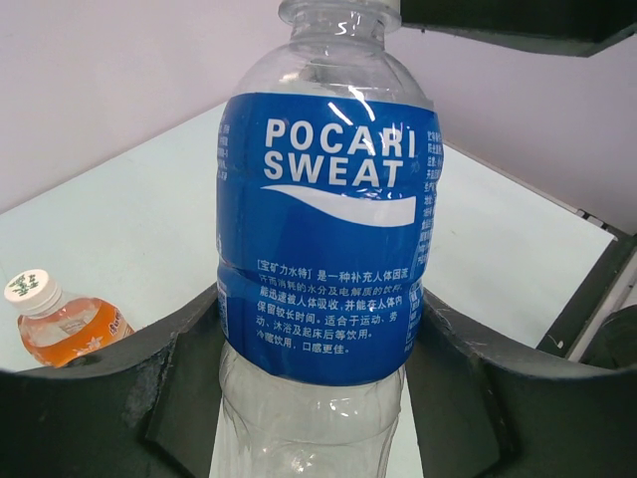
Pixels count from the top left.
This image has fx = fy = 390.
* **estimated depth of the spot at <71, 368>:** 6.9 cm.
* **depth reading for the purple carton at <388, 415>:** Can't see any purple carton.
* **the spot at <351, 366> vs the spot at <168, 128> closest:** The spot at <351, 366>.
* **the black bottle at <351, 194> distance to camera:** Not visible.
* **blue Pocari Sweat bottle (x, y):** <323, 240>
